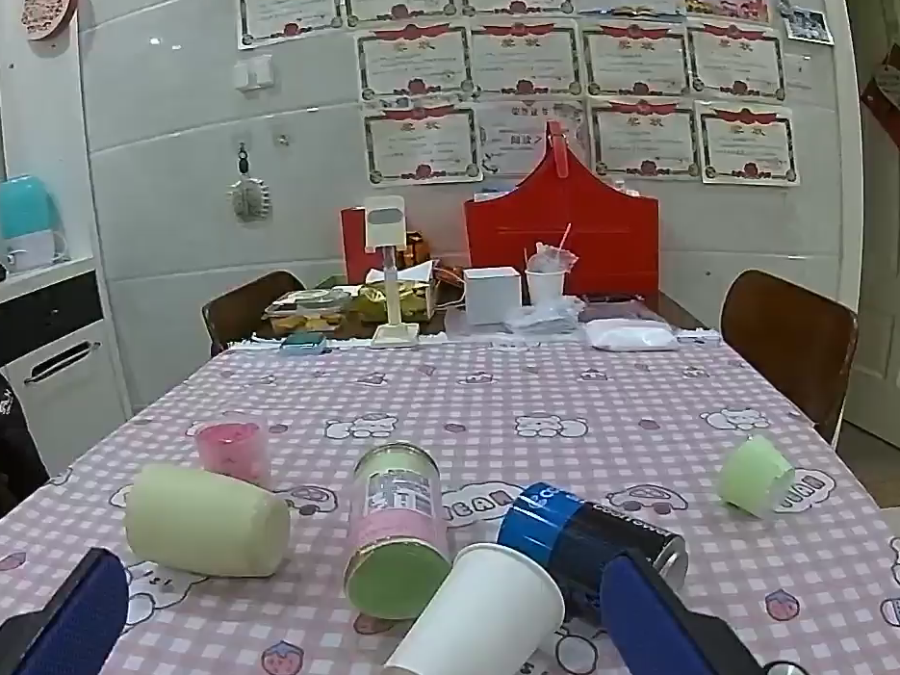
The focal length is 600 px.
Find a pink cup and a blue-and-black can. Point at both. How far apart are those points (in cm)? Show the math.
Pink cup: pixel (233, 444), depth: about 49.0 cm
Blue-and-black can: pixel (570, 535), depth: about 33.3 cm
Gap across the image: about 23.6 cm
Depth gap = 49.0 - 33.3 = 15.7 cm
Straight-line distance = sqrt(gap across the image^2 + depth gap^2) = sqrt(23.6^2 + 15.7^2) = 28.3 cm
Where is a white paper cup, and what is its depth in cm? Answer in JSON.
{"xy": [496, 610], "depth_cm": 28.1}
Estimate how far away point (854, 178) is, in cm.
108.1
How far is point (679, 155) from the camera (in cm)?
120.2
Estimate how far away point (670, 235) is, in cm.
127.6
